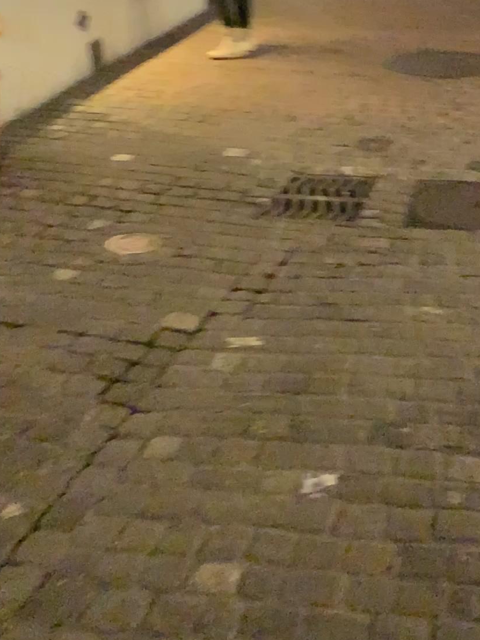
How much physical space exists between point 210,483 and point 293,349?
0.62m

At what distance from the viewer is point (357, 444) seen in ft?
6.99

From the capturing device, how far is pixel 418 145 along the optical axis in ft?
13.6

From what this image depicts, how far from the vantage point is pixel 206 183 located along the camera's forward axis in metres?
3.76

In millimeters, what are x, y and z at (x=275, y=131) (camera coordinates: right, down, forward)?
(169, -898, 4320)

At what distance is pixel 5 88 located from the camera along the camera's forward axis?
4353mm

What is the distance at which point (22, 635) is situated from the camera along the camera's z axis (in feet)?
5.57

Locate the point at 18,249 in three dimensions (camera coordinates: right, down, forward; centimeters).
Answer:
(-77, -25, 323)

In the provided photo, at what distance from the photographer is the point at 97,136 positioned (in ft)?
14.2

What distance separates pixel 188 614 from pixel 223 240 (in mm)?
1754

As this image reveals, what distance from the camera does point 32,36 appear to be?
4526 mm

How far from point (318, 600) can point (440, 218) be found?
1.96 metres

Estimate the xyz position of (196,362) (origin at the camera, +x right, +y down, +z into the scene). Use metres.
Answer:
(-0.12, 0.11, 2.53)

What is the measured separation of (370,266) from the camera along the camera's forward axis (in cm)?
300

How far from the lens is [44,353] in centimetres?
259
